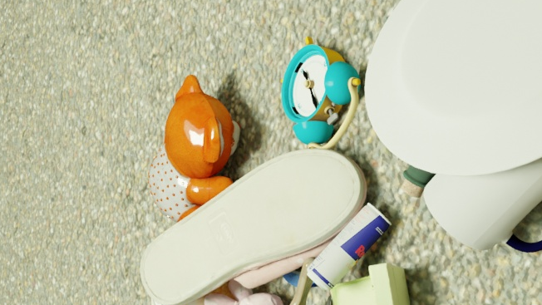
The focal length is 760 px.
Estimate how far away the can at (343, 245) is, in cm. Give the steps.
Edge pixels: (381, 212), (314, 284)
Actual span: about 9.7 cm
Span in pixels = sqrt((381 - 314)^2 + (284 - 212)^2) = 98 px
Depth = focal length * actual span / span in pixels = 760 * 9.7 / 98 = 75.2 cm
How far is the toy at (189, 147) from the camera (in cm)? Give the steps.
Edge pixels: (217, 98), (175, 220)
Actual span: about 15.8 cm
Span in pixels = sqrt((217 - 175)^2 + (220 - 98)^2) = 129 px
Depth = focal length * actual span / span in pixels = 760 * 15.8 / 129 = 93.1 cm
